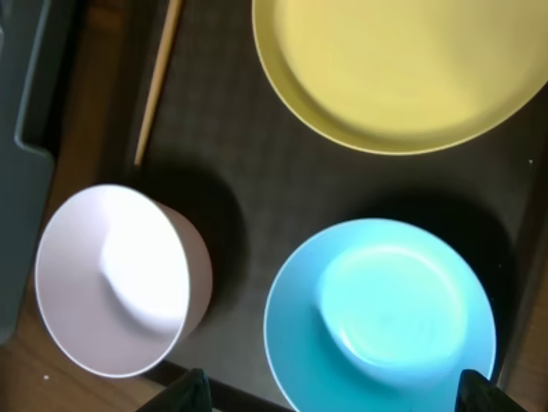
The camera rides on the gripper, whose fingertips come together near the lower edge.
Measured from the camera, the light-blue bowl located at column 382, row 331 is 267 mm away.
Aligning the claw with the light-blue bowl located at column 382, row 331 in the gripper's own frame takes 31 mm to the right and 86 mm down.
